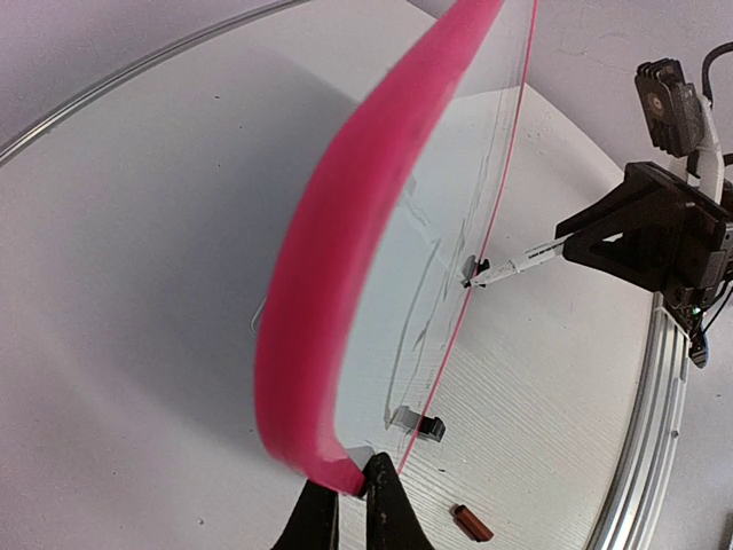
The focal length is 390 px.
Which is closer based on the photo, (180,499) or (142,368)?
(180,499)

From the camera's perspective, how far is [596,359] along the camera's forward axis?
1.248 feet

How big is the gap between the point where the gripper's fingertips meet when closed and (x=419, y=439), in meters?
0.219

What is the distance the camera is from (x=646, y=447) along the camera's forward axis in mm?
342

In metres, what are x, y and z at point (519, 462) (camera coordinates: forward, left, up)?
(0.303, -0.147, -0.176)

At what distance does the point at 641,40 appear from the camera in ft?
1.473

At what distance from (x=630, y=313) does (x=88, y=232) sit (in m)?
0.623

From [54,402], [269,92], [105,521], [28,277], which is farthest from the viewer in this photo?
[269,92]

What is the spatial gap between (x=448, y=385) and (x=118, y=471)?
10.64 inches

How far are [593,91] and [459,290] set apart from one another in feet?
1.683

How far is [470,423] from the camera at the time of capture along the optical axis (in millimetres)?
307

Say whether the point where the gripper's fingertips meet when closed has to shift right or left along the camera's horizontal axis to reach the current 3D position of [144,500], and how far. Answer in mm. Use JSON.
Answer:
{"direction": "left", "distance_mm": 149}

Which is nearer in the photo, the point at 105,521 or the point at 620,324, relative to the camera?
the point at 105,521

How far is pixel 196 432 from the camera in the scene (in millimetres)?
245

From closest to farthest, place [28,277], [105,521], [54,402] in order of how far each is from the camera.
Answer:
[105,521] → [54,402] → [28,277]

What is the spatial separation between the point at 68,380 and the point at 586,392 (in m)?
0.485

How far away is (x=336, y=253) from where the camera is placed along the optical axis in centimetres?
5.3

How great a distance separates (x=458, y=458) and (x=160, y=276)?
0.285 m

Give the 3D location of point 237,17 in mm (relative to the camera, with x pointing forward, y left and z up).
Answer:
(462, 170, 357)

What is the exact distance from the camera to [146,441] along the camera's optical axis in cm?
23.0

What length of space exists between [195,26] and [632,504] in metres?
0.810

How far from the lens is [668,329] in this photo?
43.9 cm

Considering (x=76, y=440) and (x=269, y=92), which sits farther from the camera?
(x=269, y=92)

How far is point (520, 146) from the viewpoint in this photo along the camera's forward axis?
50.1 centimetres

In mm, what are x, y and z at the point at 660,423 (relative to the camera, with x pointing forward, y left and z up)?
(362, -383, -196)

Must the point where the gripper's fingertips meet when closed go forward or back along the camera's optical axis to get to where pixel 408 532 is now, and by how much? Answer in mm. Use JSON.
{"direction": "back", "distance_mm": 34}

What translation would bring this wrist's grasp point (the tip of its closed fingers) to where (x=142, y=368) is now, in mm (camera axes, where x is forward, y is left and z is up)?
(158, 158, -22)
